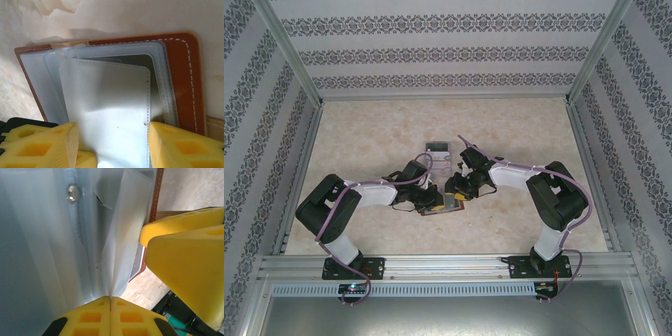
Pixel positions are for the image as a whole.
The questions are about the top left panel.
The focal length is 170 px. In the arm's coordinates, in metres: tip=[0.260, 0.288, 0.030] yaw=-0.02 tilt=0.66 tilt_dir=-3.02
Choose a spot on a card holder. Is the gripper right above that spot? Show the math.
Card holder: pixel (182, 77)
Spot straight below the gripper: (122, 120)
Error right in the image ≈ 0.024 m
Error up in the image ≈ 0.035 m
Image right, in the arm's axes = (cos(yaw), sin(yaw)) = (cos(-0.02), sin(-0.02)) = (1.000, -0.020)
Image up, in the arm's axes = (-sin(yaw), cos(yaw)) = (0.020, 1.000)
Move = error right × image right + error up × image up = 0.024 × (1.000, -0.020) + 0.035 × (0.020, 1.000) = (0.025, 0.035) m
Target = tip + move = (0.260, 0.288) + (0.025, 0.035) = (0.285, 0.323) m
Distance to move = √(0.025² + 0.035²) = 0.043 m
Lined up (within 0.02 m)? 0.043 ≥ 0.02, so no
